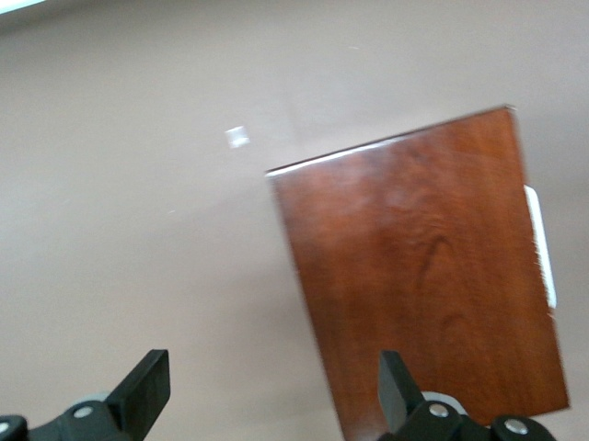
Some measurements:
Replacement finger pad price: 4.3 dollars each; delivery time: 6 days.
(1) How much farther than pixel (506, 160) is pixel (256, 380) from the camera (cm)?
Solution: 26.2
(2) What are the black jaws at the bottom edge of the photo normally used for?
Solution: They are used to grip and hold objects.
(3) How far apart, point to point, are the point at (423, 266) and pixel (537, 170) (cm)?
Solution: 33.3
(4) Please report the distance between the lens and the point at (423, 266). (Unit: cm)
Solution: 37.8
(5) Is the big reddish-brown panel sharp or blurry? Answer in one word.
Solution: Blurry
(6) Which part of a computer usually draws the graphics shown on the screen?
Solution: The graphics card (GPU)
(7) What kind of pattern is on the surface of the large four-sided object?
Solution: Dark wood grain
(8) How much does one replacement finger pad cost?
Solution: 4.3 dollars
